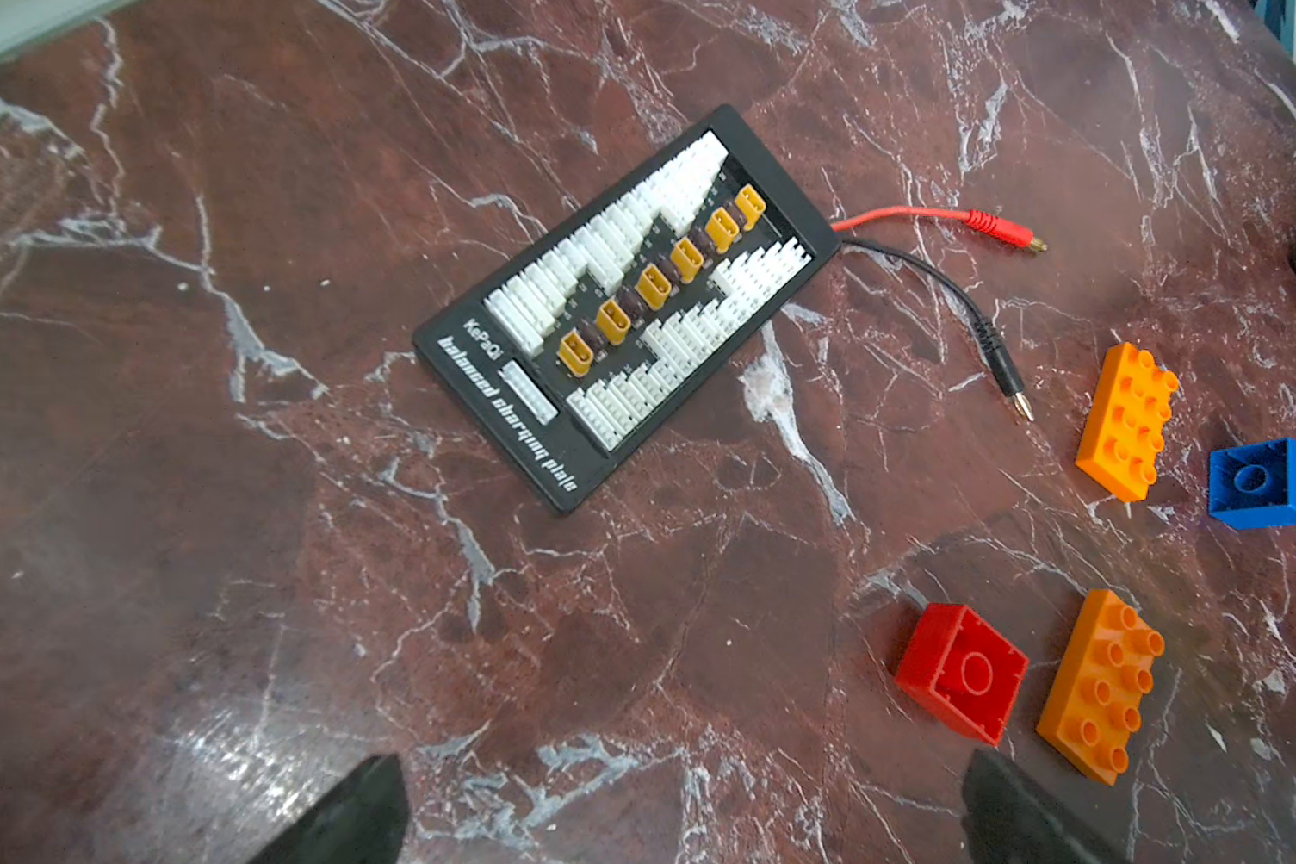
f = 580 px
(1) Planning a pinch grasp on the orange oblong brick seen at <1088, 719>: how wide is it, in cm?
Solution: About 4 cm, judging by the image.
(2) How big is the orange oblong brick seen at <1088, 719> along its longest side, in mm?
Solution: Estimated 64 mm.
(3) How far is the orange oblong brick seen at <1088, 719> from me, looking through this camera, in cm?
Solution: Around 22 cm.
